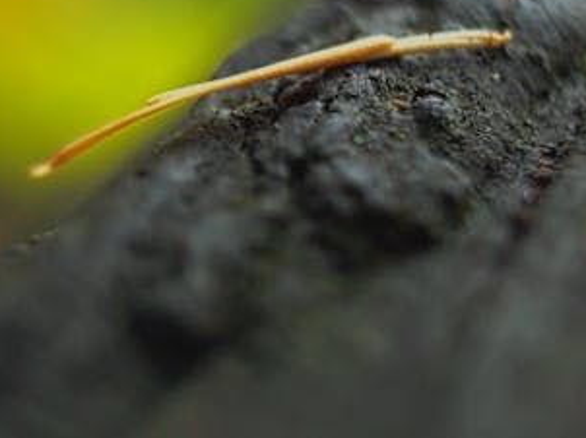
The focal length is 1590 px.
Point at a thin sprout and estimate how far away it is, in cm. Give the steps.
Position in the image: (282, 68)
Endpoints: (30, 169), (511, 33)
Apparent span = √((511 - 30)² + (169 - 33)²) = 500 px
True span ≈ 4.0 cm
Depth = focal length × true span / apparent span = 1590 × 4.0 / 500 = 12.7 cm
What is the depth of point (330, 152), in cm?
11.3
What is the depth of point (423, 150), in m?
0.11
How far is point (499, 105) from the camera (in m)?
0.12
